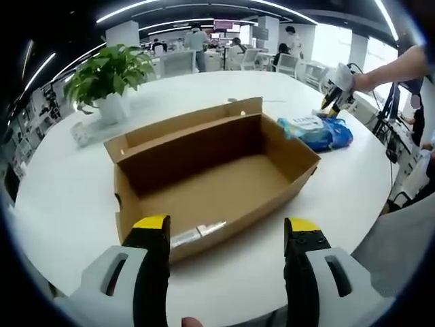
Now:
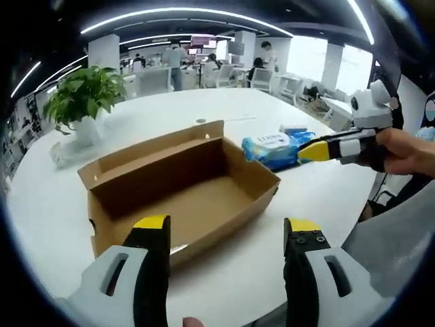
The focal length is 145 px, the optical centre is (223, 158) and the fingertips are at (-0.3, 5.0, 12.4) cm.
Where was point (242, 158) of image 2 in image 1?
[282, 135]
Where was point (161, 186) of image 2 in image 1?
[193, 162]
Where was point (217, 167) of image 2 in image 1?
[252, 145]
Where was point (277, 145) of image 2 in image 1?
[313, 127]
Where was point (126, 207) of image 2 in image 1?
[154, 183]
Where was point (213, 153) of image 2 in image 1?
[250, 130]
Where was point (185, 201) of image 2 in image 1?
[218, 179]
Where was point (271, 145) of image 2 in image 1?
[307, 126]
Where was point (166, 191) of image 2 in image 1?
[197, 168]
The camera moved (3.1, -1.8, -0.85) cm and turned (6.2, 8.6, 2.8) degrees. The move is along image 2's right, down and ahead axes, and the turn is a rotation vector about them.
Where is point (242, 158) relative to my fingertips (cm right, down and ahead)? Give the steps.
Match in image 1: (282, 135)
Lens distortion: too large to triangulate
Depth by eye ≈ 27.6 cm
Right of the camera = (x - centre x) * depth / focal length = (242 - 223) * 27.6 / 145 = 3.6 cm
Down from the camera = (y - centre y) * depth / focal length = (158 - 158) * 27.6 / 145 = 0.0 cm
From the fingertips = (right, down, depth) - fingertips = (3.6, 0.0, 27.6) - (-0.3, 5.0, 12.4) = (3.9, -5.0, 15.2) cm
If I closed now, would that point be between the fingertips? no
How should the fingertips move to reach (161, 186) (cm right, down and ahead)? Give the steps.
Match in image 1: (193, 162)
Lens distortion: too large to triangulate
Depth by eye ≈ 26.6 cm
Right of the camera ≈ -12.4 cm
Down from the camera ≈ 5.6 cm
From the fingertips = (right, down, depth) - fingertips = (-12.4, 5.6, 26.6) - (-0.3, 5.0, 12.4) = (-12.1, 0.6, 14.2) cm
If I closed now, would that point be between the fingertips? no
